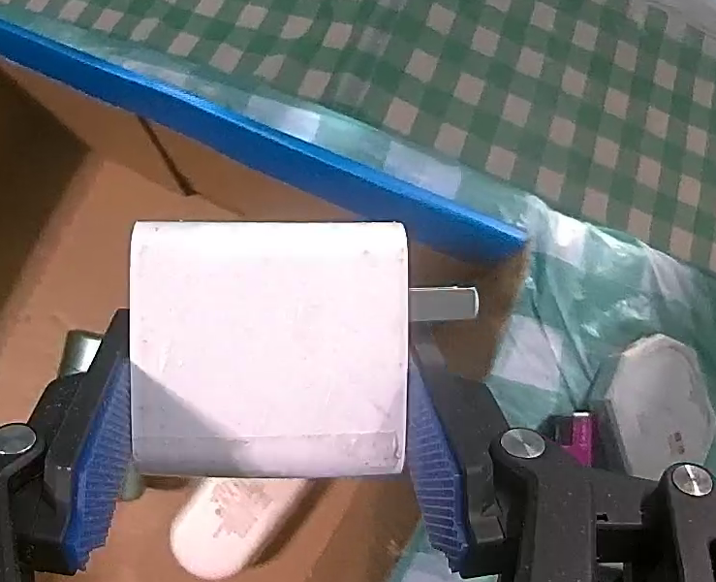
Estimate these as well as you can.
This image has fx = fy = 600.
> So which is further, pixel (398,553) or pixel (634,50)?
Pixel (634,50) is farther.
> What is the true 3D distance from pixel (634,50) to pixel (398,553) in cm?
~72.1 centimetres
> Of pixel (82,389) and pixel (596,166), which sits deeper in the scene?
I think pixel (596,166).
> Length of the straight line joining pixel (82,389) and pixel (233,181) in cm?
I'd say 13.1 centimetres.
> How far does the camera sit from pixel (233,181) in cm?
Roughly 20.8 centimetres.
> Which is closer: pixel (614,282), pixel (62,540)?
That would be pixel (62,540).
